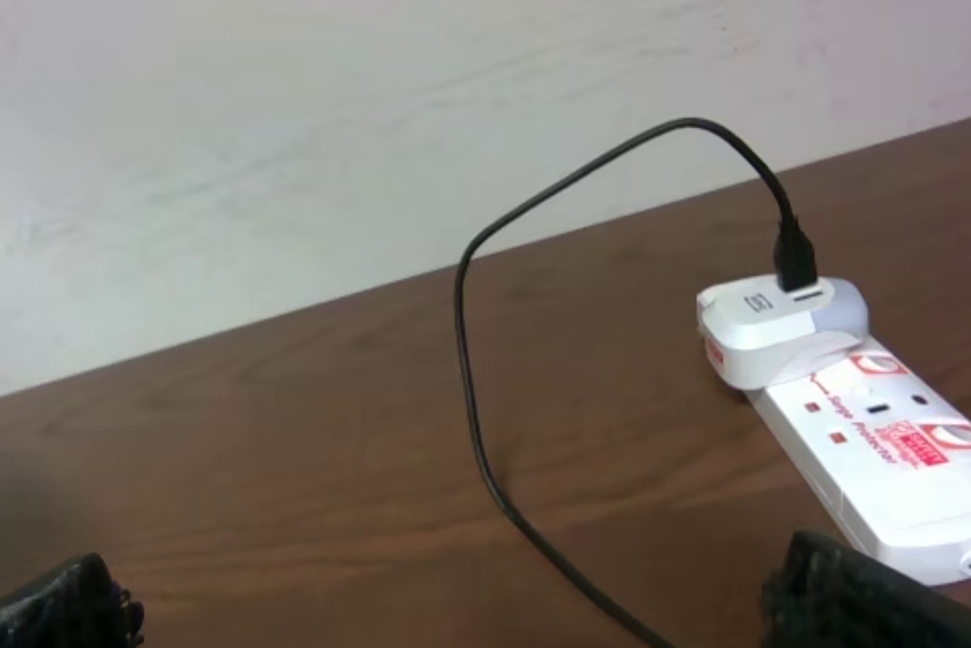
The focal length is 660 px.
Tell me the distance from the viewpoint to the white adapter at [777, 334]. Approx. 30.1 centimetres
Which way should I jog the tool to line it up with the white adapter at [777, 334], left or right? Right
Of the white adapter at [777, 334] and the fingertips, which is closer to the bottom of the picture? The fingertips
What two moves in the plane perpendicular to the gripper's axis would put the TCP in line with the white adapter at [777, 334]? 15.7 centimetres right / 4.2 centimetres down
